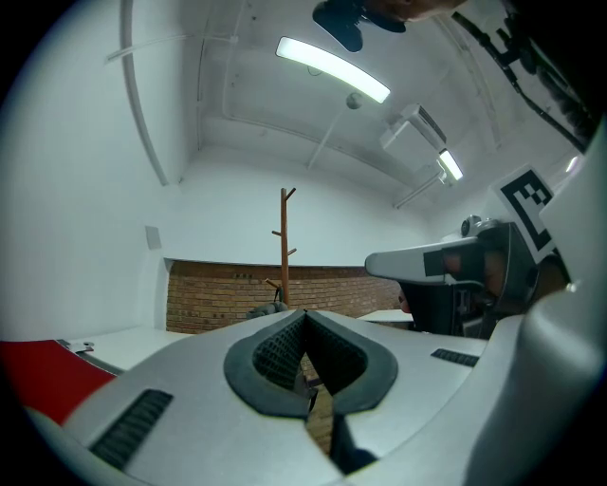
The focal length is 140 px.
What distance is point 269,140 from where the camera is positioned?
1.779m

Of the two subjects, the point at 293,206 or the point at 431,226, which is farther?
the point at 431,226

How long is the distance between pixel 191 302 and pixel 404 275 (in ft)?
5.514

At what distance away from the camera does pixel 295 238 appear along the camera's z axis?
5.596 ft

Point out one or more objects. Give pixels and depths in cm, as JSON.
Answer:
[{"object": "rack", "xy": [283, 242], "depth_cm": 72.2}]

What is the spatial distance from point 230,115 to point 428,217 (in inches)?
204.40

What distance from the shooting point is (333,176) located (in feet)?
7.888

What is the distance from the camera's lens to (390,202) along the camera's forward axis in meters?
2.930

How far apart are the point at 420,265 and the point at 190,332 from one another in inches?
68.68

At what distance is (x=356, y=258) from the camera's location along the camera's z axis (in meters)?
1.960

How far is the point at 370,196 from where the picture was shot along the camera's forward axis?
2.657 metres

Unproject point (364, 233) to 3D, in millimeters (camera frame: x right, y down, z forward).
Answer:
(982, -112, 2204)

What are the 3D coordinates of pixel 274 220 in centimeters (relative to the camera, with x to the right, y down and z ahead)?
(-34.8, -24.2, 167.8)

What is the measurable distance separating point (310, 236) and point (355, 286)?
0.963 metres

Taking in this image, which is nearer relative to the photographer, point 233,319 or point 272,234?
point 233,319

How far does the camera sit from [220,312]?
121.8 cm

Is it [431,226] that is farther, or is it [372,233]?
[431,226]

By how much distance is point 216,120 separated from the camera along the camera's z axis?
4.477 ft
